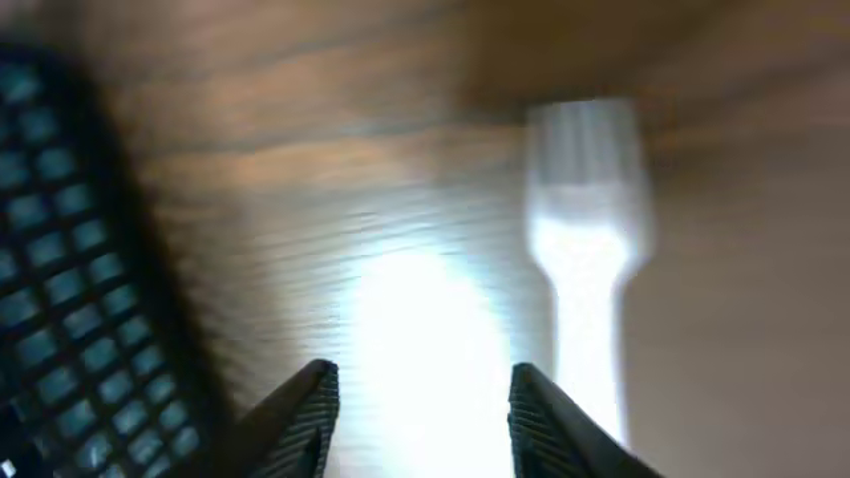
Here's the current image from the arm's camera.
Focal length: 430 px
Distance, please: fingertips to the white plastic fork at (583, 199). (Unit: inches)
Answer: 3.2 inches
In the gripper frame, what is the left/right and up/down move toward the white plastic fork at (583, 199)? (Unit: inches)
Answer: right: 2.0 inches; up: 1.0 inches
